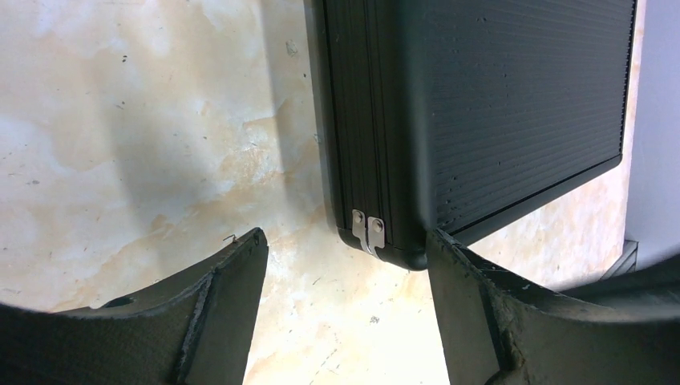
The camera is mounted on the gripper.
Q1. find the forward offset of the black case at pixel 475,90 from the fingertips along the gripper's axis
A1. 0.062 metres

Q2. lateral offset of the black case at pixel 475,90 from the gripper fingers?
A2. 0.062 metres to the right

